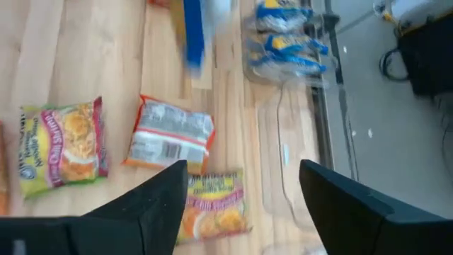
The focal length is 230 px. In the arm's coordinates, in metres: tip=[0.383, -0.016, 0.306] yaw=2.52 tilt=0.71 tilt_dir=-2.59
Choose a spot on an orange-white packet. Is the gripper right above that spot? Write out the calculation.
Orange-white packet: at (173, 134)
Spot straight below the gripper: (172, 189)
Error right in the picture ≈ -0.009 m
Error up in the picture ≈ 0.085 m
Picture right, in the arm's axes = (cos(yaw), sin(yaw)) = (cos(2.52), sin(2.52)) = (-0.813, 0.582)
Picture up, in the arm's axes = (-sin(yaw), cos(yaw)) = (-0.582, -0.813)
Move = error right * picture right + error up * picture up = -0.009 * (-0.813, 0.582) + 0.085 * (-0.582, -0.813) = (-0.042, -0.074) m
Goal = tip + move = (0.383, -0.016) + (-0.042, -0.074) = (0.341, -0.090) m
Length of the move = sqrt((-0.042)^2 + (-0.074)^2) = 0.085 m
Lined up (within 0.02 m)? 0.085 >= 0.02, so no
